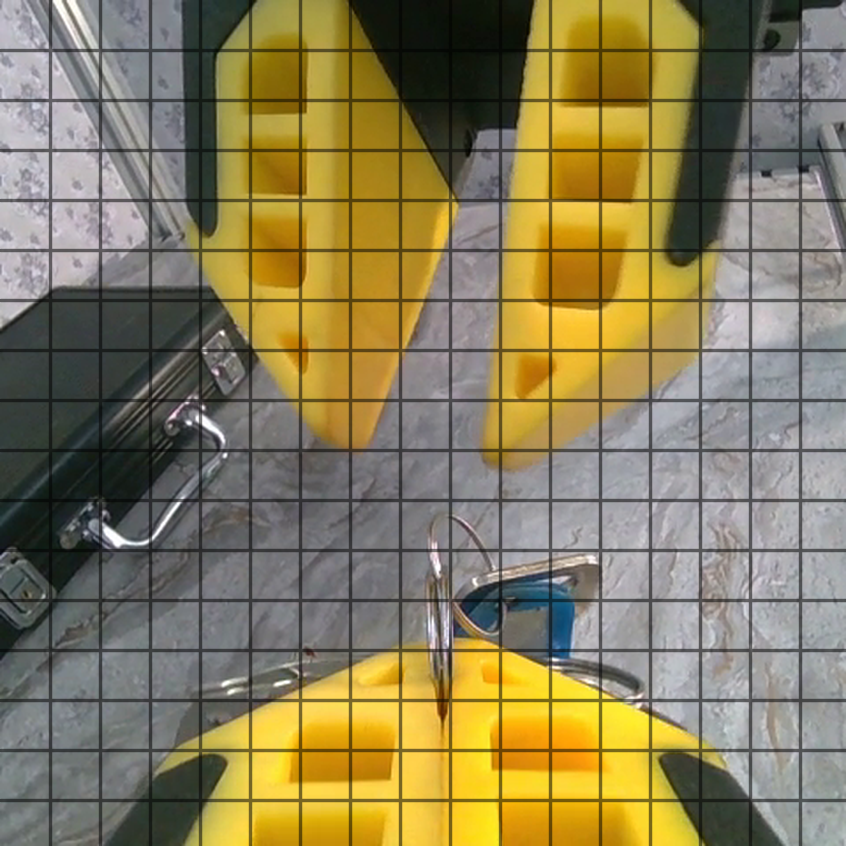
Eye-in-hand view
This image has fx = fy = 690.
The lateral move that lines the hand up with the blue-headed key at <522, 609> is 1.4 cm right.
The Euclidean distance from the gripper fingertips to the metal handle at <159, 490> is 39.1 cm.
